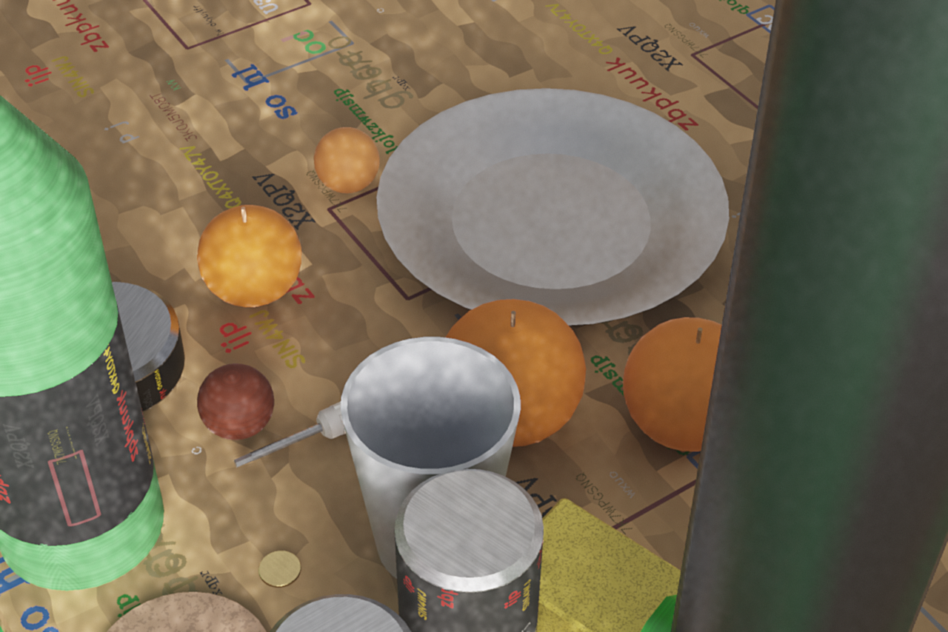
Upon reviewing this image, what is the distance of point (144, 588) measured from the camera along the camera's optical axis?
0.792 meters

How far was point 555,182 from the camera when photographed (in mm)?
1007

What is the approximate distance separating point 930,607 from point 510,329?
0.855 feet

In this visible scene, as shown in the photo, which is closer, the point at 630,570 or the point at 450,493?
the point at 450,493

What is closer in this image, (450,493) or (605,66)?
(450,493)

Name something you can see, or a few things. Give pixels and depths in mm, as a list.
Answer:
- sponge (597, 576): 755 mm
- ball (346, 160): 973 mm

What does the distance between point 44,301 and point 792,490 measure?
36.8 cm

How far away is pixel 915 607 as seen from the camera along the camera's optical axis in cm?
45.1

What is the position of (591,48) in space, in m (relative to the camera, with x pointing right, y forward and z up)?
(0.086, 1.115, 0.196)

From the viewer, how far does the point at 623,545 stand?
76.8 cm

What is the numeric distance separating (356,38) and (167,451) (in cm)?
39.7

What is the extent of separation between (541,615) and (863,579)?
1.144 feet

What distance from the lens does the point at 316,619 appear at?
638 millimetres

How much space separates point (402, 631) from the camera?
63.5cm

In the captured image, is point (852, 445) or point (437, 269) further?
point (437, 269)

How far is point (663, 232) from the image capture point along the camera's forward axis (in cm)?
97.0

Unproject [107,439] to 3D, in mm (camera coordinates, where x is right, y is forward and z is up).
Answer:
(-175, 729, -59)

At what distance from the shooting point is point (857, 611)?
17.09 inches
